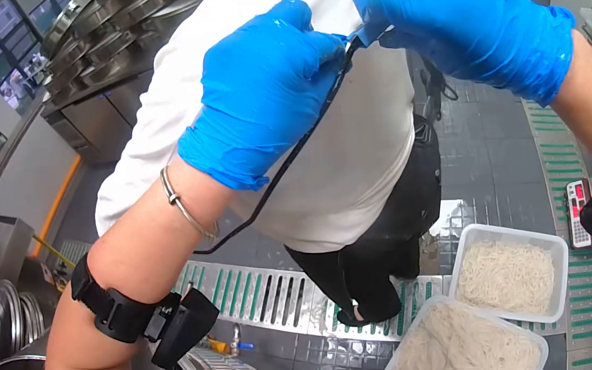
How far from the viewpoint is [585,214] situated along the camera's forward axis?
186 millimetres

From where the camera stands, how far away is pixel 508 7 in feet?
0.404

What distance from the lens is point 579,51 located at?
0.116 metres

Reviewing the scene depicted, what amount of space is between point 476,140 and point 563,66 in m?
1.762

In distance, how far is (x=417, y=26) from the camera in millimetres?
147

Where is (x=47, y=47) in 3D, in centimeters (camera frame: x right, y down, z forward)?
(-144.2, -76.3, 137.5)

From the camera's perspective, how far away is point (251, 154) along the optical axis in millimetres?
184

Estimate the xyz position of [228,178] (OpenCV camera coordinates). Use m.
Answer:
(-0.039, -0.004, 0.187)

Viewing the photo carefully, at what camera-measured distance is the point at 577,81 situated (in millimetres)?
119

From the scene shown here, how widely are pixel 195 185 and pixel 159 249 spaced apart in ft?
0.152

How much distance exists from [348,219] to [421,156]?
0.161 m

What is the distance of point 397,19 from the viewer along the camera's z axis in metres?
0.152

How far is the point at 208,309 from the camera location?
232 mm

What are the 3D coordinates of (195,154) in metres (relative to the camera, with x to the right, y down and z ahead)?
(-0.058, -0.017, 0.186)

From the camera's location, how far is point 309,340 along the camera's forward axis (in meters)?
1.341
